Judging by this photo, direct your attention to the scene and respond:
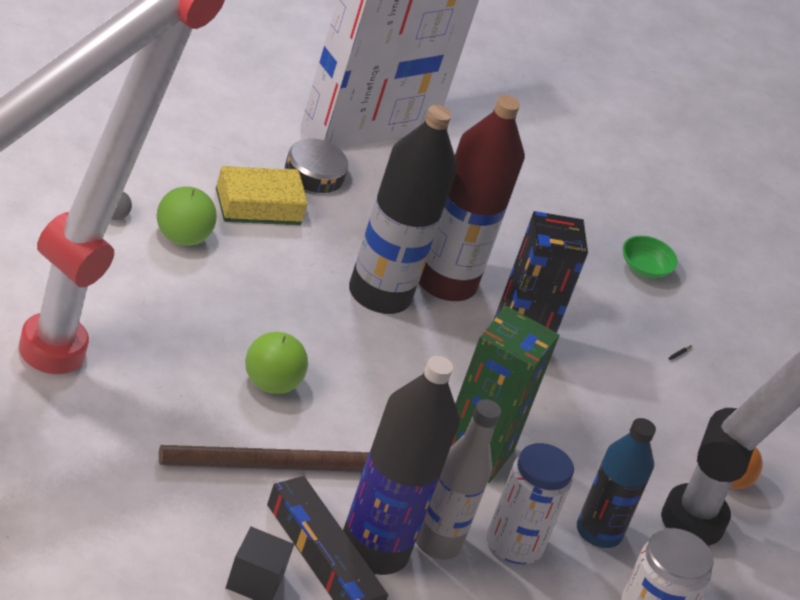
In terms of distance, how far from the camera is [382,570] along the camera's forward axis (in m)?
3.465

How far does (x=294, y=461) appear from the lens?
11.638 ft

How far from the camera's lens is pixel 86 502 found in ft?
11.277

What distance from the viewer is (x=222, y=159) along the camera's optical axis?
3977 millimetres

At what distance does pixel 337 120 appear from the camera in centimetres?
401.1

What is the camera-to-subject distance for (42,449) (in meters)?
3.484

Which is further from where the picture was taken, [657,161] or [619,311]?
[657,161]

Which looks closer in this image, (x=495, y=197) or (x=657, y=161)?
(x=495, y=197)

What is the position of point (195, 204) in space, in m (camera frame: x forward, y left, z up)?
(3.780, 0.267, 0.125)

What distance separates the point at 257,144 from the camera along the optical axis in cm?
402.1

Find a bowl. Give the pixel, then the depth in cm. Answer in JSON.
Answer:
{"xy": [649, 256], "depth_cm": 404.7}

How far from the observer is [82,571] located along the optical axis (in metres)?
3.355

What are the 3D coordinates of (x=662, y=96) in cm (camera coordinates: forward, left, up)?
(435.0, -39.5, 30.6)

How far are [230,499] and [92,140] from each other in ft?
2.194

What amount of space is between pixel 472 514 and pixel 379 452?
177 millimetres

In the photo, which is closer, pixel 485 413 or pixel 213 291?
pixel 485 413

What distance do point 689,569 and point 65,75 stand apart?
94.9cm

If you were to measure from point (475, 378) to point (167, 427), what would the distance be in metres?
0.385
